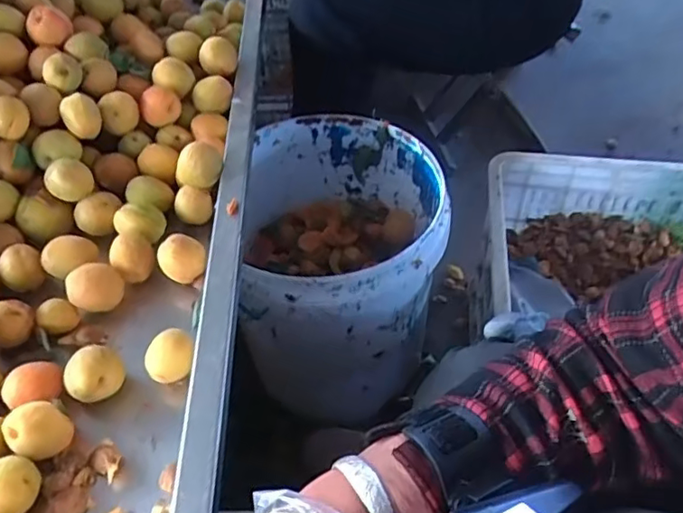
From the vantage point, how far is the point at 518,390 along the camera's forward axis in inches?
12.41

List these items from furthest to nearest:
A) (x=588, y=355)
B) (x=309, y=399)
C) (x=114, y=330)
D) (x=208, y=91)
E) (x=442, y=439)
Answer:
1. (x=309, y=399)
2. (x=208, y=91)
3. (x=114, y=330)
4. (x=588, y=355)
5. (x=442, y=439)

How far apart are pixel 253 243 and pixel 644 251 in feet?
1.960

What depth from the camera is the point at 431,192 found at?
808mm

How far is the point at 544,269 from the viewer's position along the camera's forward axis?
873mm

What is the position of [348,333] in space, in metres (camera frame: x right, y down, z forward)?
(0.008, 0.094, 0.720)

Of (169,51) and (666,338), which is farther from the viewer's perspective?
(169,51)

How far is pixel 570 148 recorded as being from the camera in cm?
128.0

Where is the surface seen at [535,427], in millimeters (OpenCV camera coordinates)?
(99, 87, 302)

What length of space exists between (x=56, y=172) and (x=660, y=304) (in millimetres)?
561

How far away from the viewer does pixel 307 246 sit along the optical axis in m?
0.871

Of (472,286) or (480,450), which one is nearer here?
(480,450)

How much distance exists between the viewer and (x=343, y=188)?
965 millimetres

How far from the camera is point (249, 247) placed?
0.935 meters

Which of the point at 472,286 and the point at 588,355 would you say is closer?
the point at 588,355

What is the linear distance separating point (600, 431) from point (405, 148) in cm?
58.8

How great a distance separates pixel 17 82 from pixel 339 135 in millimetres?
439

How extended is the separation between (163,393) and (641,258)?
727 mm

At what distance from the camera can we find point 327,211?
0.910m

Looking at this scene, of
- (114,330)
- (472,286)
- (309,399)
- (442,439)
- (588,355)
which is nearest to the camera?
(442,439)

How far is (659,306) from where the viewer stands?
29.6 cm

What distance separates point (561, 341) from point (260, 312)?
426mm

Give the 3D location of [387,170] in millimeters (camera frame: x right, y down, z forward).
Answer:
(69, -130, 893)
